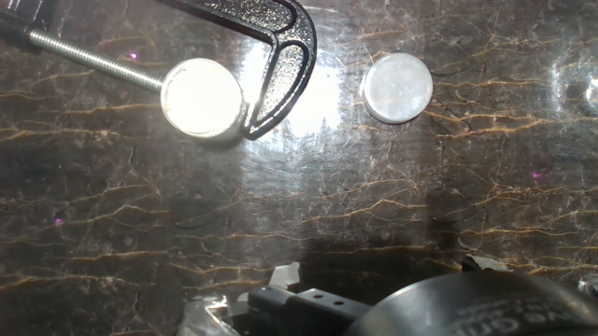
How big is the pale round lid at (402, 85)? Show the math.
Real span: about 6.6 cm
Edge pixels: (365, 104), (429, 72)
Span in the image = sqrt((429 - 365)^2 + (104 - 72)^2) = 72 px
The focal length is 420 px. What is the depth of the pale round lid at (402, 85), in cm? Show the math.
Depth = focal length * real span / span in the image = 420 * 6.6 / 72 = 38.5 cm
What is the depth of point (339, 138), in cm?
41.8
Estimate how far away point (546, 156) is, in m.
0.417
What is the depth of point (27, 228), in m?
0.418
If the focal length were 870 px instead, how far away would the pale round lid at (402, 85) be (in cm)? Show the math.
Depth = focal length * real span / span in the image = 870 * 6.6 / 72 = 79.8 cm
